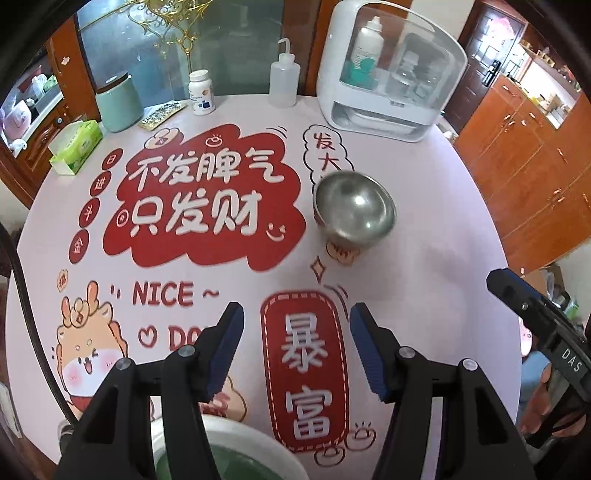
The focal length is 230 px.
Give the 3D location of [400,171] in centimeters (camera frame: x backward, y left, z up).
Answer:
(-39.2, -20.8, 15.6)

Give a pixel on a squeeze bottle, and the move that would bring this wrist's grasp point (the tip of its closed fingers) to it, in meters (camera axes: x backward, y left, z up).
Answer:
(283, 79), offset (-0.239, 0.021, 0.385)

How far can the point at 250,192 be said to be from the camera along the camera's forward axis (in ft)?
1.08

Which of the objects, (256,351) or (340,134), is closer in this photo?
(256,351)

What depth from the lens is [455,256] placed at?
32.9 centimetres

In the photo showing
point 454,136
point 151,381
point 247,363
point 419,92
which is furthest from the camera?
point 454,136

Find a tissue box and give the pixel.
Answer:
(76, 146)

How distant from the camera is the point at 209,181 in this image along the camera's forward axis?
333mm

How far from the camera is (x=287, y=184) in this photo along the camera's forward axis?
0.34 metres

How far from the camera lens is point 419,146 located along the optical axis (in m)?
0.44

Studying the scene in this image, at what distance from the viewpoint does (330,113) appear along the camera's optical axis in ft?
1.24

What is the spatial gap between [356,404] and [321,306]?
0.448 ft

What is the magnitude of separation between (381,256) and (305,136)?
266mm

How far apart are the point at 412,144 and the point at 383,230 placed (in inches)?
12.97

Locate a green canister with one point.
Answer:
(118, 102)

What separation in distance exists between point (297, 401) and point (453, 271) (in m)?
0.32

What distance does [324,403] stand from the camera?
225mm

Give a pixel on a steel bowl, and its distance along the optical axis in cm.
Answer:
[354, 211], 29.7 cm

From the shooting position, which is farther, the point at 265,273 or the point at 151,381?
the point at 265,273

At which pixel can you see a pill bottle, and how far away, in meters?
(201,92), 0.352 meters

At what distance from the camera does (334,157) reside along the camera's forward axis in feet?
1.25

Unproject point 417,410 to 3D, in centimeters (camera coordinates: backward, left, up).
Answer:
(-4.8, -3.7, -4.7)
